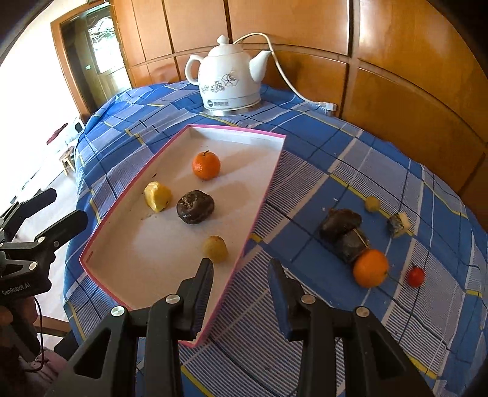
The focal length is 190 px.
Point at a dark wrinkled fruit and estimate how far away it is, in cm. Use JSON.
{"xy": [195, 206], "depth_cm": 20.7}
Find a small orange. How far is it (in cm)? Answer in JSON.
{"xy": [206, 165], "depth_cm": 24.4}
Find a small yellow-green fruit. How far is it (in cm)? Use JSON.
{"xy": [216, 248], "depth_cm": 18.0}
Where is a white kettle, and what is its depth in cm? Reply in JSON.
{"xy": [229, 79], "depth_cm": 32.6}
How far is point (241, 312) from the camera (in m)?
0.165
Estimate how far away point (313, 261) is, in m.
0.190
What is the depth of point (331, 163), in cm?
27.6
